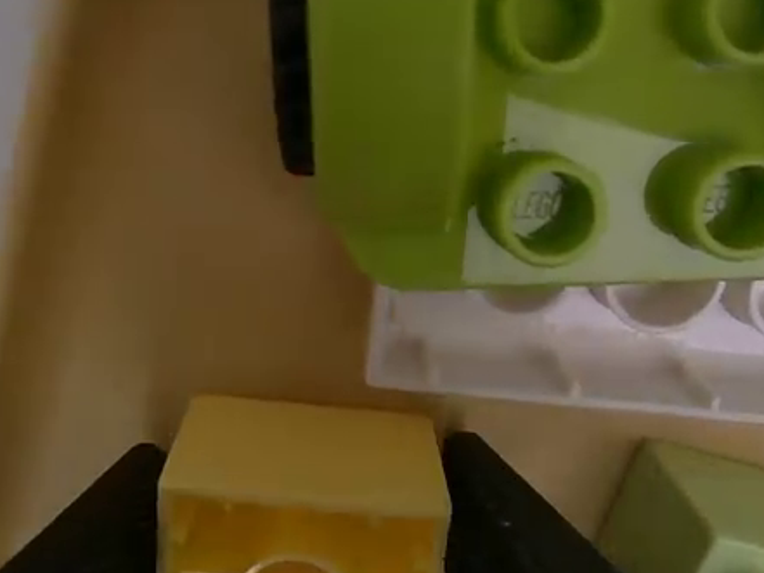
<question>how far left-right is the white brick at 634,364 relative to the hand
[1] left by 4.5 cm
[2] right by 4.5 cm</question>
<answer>2</answer>
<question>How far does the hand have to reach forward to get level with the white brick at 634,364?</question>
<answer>0.5 cm.</answer>
